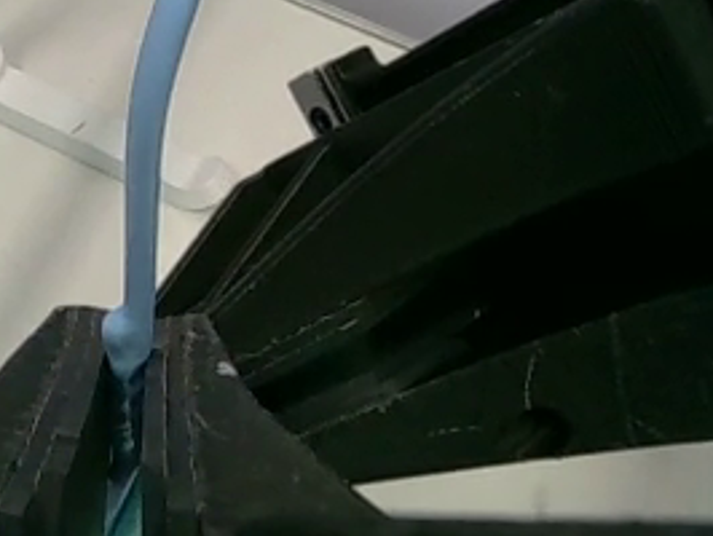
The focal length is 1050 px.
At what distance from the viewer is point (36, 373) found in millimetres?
110

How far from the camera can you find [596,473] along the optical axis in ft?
2.053

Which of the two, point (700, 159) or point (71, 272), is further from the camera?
point (71, 272)

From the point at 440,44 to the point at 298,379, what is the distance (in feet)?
0.213

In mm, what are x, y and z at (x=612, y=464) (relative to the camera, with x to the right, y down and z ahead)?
(141, 110, 631)

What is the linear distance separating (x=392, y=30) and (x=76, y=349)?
0.687 metres

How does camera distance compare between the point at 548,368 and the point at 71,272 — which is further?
the point at 71,272

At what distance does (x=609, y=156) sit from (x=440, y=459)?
0.168 feet

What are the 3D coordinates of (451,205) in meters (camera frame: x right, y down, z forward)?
(0.013, -0.009, 0.150)

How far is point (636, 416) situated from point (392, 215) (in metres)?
0.043

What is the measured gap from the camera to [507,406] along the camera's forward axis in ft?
0.516

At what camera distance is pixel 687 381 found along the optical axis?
149 mm

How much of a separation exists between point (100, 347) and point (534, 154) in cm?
6.2

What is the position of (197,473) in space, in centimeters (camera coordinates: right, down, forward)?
(-1.3, 1.7, 8.7)

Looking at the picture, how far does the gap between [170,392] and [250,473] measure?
0.079 ft

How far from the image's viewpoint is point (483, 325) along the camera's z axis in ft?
0.530

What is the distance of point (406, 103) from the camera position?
6.30 inches

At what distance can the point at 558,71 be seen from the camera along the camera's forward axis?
13.9 centimetres

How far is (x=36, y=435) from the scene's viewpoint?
9.3cm

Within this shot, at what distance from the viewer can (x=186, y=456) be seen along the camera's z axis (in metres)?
0.090
